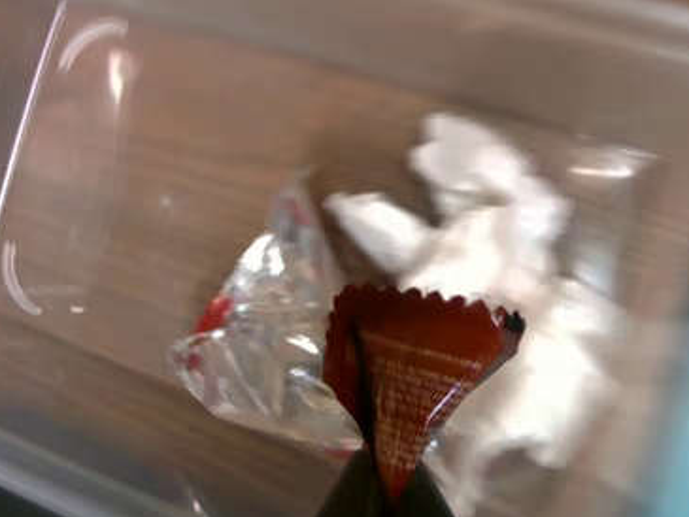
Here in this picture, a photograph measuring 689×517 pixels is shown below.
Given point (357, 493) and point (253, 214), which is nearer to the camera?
point (357, 493)

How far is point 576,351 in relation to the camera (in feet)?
0.68

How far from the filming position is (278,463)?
0.886ft

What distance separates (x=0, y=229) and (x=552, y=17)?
0.27 metres

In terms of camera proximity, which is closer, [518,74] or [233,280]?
[518,74]

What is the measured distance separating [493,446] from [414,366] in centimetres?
14.1

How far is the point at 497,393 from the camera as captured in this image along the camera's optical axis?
21.0cm

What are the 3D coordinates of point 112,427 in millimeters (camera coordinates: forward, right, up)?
(292, -107, -79)

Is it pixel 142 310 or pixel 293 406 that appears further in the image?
pixel 142 310

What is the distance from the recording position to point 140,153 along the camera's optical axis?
0.29m

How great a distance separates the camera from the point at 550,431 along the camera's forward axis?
0.21 metres

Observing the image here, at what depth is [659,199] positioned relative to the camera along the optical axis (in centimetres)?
23.2

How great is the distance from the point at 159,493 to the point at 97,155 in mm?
159

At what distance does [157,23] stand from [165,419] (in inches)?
7.13

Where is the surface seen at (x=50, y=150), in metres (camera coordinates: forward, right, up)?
(0.303, -0.140, 0.052)

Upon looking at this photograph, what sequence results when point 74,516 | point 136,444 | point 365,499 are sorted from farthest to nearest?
point 136,444, point 74,516, point 365,499

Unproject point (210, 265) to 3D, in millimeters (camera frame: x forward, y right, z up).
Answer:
(281, -60, -3)

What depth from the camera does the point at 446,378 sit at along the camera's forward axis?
0.287 feet

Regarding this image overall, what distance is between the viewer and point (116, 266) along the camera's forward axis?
0.29 metres

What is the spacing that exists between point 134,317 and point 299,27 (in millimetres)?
151

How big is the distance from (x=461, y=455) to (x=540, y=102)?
0.421 feet

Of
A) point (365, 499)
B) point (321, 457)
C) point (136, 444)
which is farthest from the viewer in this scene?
point (136, 444)

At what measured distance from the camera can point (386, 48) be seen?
0.22 meters
